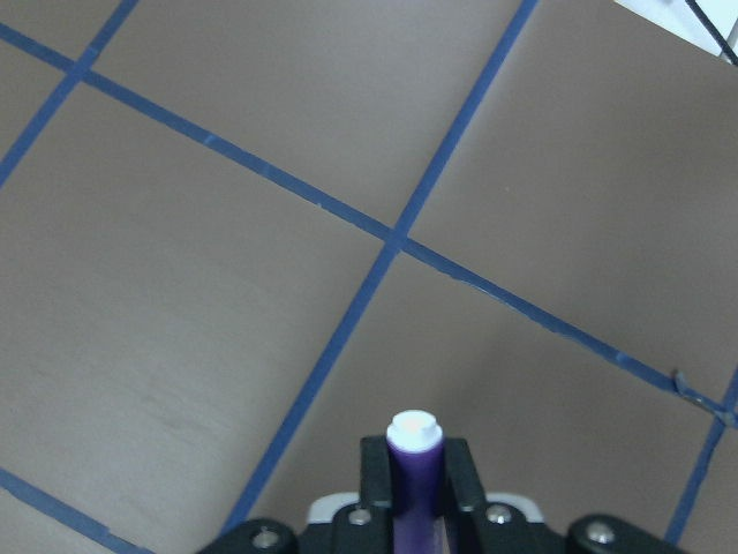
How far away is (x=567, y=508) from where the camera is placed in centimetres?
33.2

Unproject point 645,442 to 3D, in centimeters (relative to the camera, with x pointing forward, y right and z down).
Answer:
(34.2, 17.5, 10.5)

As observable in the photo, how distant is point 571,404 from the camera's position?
34.3 cm

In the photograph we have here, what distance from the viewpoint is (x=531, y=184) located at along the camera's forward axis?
366 millimetres

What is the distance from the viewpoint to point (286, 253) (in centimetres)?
34.5

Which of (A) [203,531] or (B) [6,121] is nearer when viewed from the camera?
(A) [203,531]

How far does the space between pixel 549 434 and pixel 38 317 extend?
32.5cm

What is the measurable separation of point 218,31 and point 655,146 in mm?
315

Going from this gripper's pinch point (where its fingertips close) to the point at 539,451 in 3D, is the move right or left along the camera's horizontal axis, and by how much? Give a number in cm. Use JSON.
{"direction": "right", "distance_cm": 9.3}

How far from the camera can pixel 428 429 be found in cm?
14.3

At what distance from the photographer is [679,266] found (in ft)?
1.195

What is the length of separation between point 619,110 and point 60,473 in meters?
0.434

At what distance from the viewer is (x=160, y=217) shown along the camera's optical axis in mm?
342

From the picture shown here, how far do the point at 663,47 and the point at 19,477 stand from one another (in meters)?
0.515

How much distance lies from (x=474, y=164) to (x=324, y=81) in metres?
0.117

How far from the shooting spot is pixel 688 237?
14.50 inches

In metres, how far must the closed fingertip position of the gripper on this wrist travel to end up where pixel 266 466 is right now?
0.187

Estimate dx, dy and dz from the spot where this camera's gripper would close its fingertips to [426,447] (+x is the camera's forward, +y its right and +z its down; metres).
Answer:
(-0.021, 0.002, -0.014)

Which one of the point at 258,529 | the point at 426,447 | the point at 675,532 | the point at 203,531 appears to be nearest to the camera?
the point at 258,529

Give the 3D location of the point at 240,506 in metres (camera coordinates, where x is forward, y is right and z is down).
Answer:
(0.317, -0.078, 0.135)

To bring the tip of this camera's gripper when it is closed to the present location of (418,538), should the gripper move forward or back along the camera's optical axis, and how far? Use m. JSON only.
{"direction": "back", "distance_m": 0.054}

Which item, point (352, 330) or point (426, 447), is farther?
point (352, 330)

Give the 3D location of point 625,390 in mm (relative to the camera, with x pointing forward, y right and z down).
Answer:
(347, 165, 72)

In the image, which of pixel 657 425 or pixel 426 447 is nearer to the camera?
pixel 426 447

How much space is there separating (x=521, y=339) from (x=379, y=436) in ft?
0.720

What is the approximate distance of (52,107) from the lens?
34.9 cm

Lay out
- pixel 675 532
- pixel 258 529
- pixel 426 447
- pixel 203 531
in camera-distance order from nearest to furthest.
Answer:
pixel 258 529
pixel 426 447
pixel 203 531
pixel 675 532
